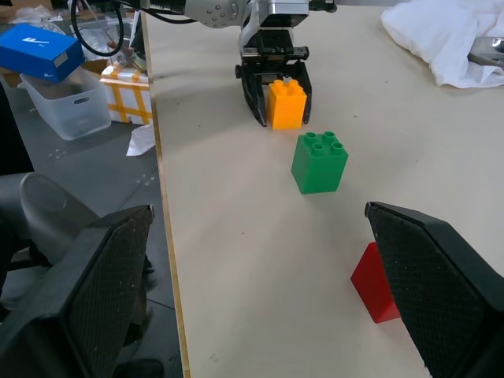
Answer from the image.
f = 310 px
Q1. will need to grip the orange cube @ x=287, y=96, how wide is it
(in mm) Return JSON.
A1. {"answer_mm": 38}

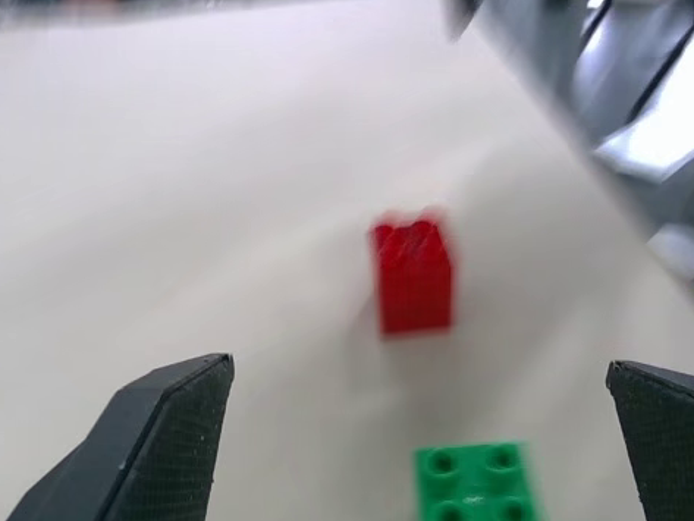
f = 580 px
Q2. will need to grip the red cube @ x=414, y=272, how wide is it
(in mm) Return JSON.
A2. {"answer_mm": 31}

